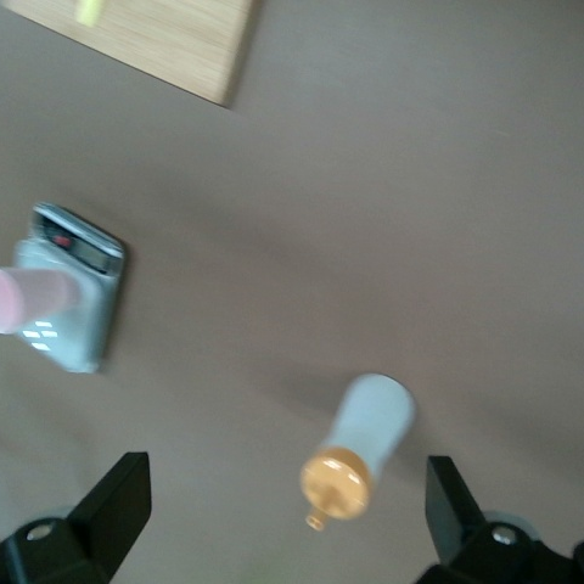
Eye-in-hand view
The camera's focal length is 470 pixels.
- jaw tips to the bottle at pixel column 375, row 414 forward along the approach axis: 282 mm
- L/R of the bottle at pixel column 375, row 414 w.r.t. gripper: Right
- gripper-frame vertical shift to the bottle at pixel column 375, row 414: 90 mm down
